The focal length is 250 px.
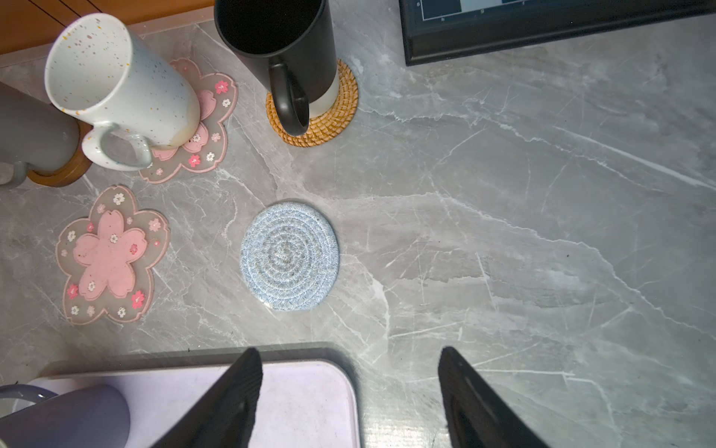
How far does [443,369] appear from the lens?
0.091 meters

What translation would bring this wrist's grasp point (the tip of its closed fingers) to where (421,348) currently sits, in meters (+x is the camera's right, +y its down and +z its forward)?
(0.068, 0.064, 0.140)

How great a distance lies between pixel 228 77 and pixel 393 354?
1.138ft

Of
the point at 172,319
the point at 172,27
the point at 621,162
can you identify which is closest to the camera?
the point at 621,162

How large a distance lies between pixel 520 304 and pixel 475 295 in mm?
38

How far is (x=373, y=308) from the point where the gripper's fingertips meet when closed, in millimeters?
157

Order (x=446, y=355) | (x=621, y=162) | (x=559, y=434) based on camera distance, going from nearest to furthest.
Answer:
1. (x=446, y=355)
2. (x=559, y=434)
3. (x=621, y=162)

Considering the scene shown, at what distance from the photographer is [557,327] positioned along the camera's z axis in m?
0.220

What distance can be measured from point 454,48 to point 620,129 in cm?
17.1

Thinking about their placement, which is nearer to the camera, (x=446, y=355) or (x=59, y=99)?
(x=446, y=355)

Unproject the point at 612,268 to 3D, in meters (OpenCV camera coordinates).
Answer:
(0.230, 0.043, 0.220)

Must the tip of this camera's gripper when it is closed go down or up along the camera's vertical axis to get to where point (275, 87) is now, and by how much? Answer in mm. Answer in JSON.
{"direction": "up", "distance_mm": 141}

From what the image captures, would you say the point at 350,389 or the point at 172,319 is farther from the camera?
the point at 172,319

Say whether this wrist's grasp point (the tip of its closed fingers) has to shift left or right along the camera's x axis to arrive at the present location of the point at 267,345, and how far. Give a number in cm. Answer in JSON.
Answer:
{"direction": "left", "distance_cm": 8.2}

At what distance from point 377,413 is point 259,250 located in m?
0.185

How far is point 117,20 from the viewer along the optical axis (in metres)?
0.220

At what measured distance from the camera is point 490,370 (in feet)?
0.731

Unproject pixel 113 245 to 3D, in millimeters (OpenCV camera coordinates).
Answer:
(-281, 32, 299)

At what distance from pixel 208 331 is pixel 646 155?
453mm

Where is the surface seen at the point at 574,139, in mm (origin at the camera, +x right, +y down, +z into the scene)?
(215, -69, 240)

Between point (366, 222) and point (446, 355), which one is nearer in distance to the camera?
point (446, 355)

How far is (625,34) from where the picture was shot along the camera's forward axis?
24.7 centimetres

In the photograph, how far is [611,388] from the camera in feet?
0.681

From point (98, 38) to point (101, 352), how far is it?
308 millimetres

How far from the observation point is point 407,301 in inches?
9.53

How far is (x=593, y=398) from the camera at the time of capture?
20.9 centimetres

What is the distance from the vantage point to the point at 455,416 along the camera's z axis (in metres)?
0.082
